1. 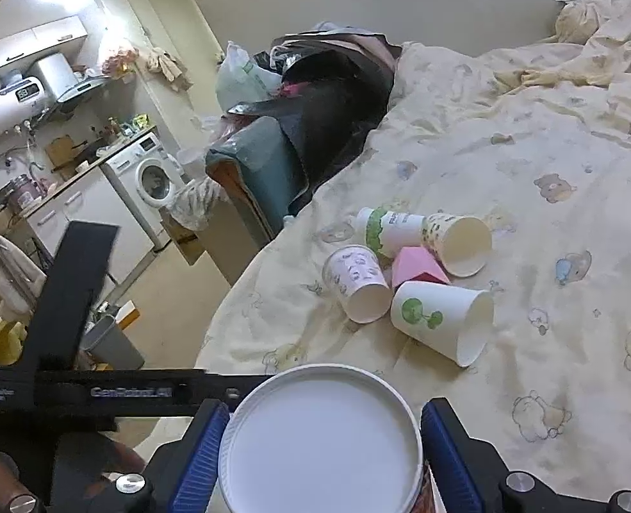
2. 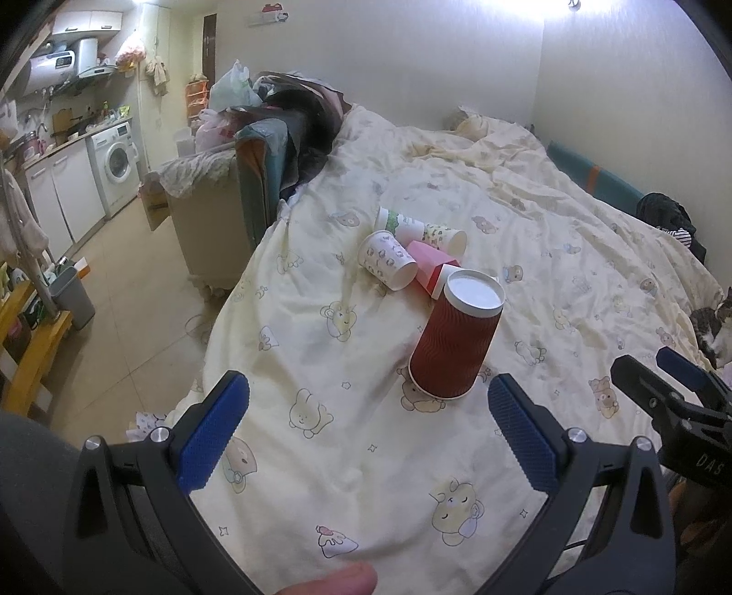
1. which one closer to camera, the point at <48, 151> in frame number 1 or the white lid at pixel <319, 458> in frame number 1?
It's the white lid at pixel <319, 458> in frame number 1.
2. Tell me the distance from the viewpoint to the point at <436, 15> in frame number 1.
The depth is 135.9 cm.
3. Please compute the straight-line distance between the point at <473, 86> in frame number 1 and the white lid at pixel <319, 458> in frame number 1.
roughly 117.1 cm
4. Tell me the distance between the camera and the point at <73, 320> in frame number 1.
I'd estimate 15.5 cm.
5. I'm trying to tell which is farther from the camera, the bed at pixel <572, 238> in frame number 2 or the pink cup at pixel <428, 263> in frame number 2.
The bed, I'd say.
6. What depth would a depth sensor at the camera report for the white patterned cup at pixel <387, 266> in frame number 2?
Estimated at 39.0 cm.
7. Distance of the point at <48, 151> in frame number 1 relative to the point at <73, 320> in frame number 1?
approx 318.3 cm
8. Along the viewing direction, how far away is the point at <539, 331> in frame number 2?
The camera is 37.8 cm from the point at <539, 331> in frame number 2.
